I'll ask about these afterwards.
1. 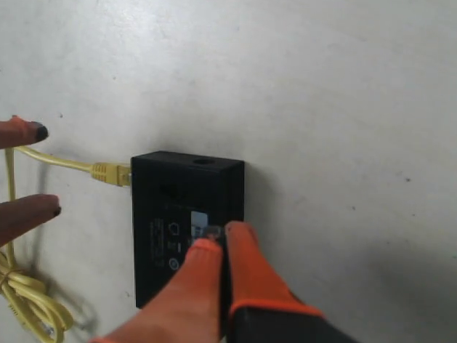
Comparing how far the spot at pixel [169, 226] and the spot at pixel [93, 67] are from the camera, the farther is the spot at pixel [93, 67].
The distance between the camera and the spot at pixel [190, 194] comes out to 15 cm.
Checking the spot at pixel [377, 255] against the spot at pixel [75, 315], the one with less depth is the spot at pixel [377, 255].
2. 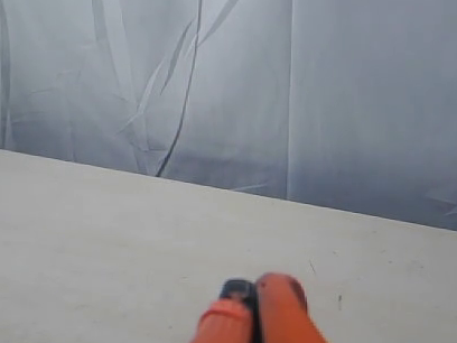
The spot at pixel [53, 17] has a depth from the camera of 88 cm.
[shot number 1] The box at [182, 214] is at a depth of 15 cm.
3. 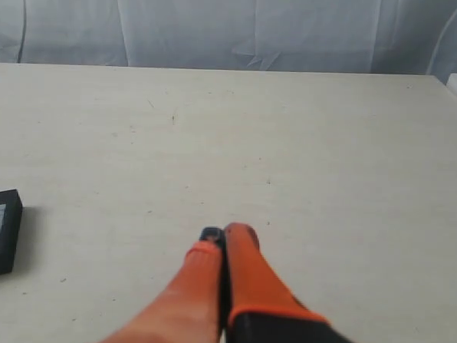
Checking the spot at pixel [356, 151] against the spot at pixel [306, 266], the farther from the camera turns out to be the spot at pixel [356, 151].
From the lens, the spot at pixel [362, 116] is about 54 cm away.
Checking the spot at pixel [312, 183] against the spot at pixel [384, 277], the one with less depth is the spot at pixel [384, 277].
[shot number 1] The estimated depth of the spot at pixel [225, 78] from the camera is 16 cm.
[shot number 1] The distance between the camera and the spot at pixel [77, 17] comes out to 20 cm.
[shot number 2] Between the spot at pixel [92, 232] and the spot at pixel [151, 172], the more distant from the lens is the spot at pixel [151, 172].
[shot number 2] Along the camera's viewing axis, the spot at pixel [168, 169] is 94 cm out.
